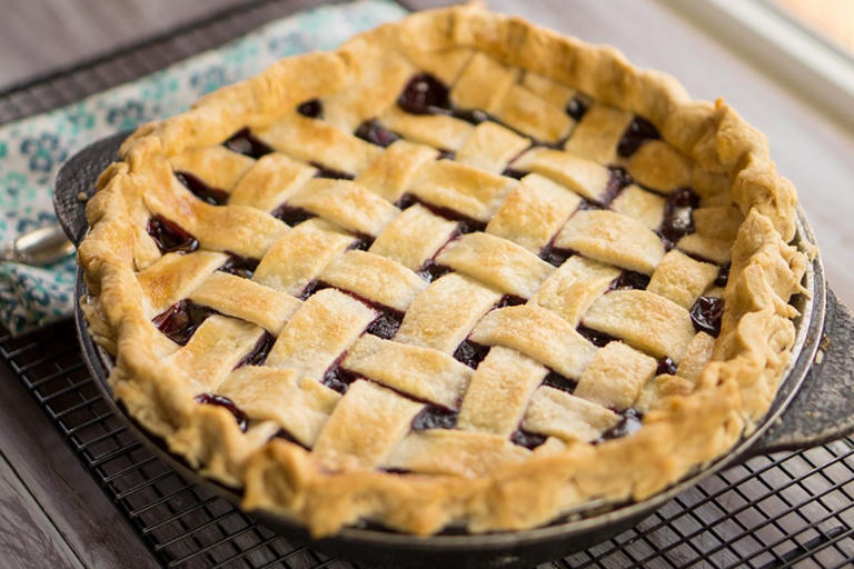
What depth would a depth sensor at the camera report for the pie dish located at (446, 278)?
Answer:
~56.6 centimeters
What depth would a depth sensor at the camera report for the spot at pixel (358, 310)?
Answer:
~55.4 centimeters
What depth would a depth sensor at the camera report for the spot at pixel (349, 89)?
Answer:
~65.3 centimeters
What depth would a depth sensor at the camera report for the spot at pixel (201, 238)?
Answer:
~59.0 centimeters
